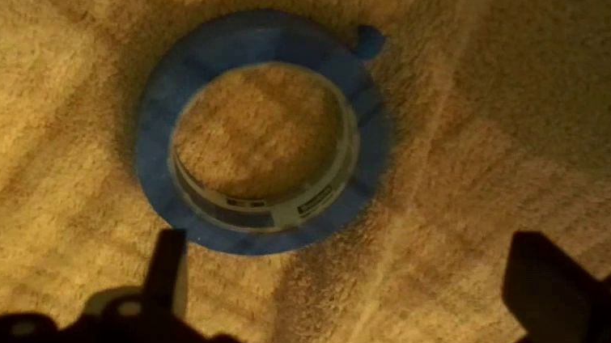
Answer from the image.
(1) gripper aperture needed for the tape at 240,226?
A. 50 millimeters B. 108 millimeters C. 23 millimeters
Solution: B. 108 millimeters
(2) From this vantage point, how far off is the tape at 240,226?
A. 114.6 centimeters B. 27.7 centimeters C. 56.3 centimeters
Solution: B. 27.7 centimeters
